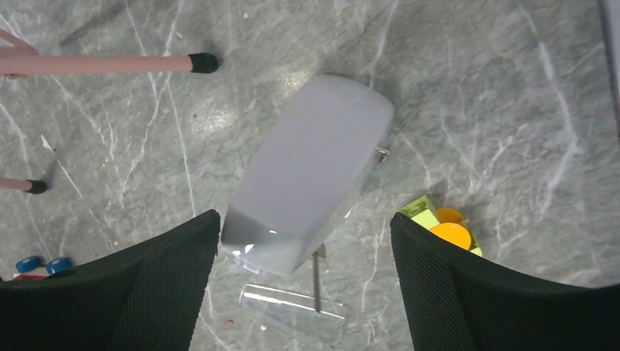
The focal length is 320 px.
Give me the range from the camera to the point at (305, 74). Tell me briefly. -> The depth is 305 millimetres.
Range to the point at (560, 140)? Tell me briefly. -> I'd say 273 millimetres.
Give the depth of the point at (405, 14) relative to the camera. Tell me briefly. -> About 268 millimetres.
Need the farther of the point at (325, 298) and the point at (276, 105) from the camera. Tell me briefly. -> Farther: the point at (325, 298)
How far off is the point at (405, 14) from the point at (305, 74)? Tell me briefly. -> I'd say 102 millimetres.
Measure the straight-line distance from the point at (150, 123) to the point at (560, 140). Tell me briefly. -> They're about 416 millimetres apart.
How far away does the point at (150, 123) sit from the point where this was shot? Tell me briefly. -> Roughly 367 millimetres from the viewpoint.
